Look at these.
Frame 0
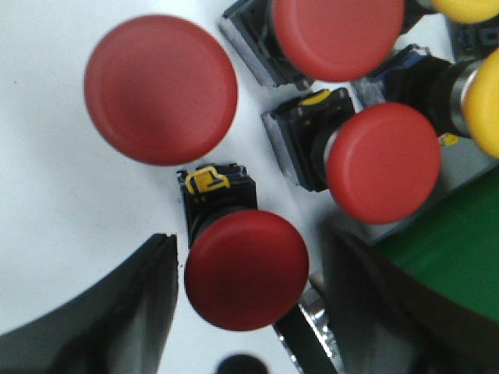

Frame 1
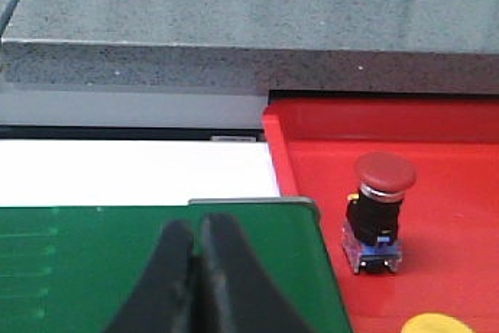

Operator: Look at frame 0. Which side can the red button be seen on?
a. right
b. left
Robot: b
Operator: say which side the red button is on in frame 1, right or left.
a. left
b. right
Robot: b
